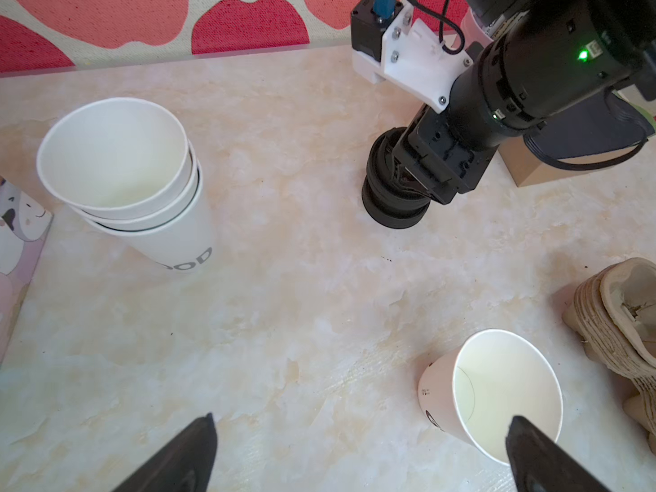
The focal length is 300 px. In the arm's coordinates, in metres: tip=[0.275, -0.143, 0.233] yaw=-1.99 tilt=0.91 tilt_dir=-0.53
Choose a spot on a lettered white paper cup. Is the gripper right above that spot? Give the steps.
Lettered white paper cup: at (176, 244)
Going straight down, the gripper lands at: (322, 415)
Error right in the image ~ -0.134 m
Error up in the image ~ 0.125 m
Image right, in the arm's axes = (cos(yaw), sin(yaw)) = (cos(-1.99), sin(-1.99)) = (-0.407, -0.913)
Image up, in the arm's axes = (-sin(yaw), cos(yaw)) = (0.913, -0.407)
Move = error right * image right + error up * image up = -0.134 * (-0.407, -0.913) + 0.125 * (0.913, -0.407) = (0.169, 0.071) m
New position = tip + move = (0.275, -0.143) + (0.169, 0.071) = (0.444, -0.072) m
Length of the move = sqrt(0.169**2 + 0.071**2) = 0.183 m
Lined up (within 0.02 m)? 0.183 >= 0.02, so no
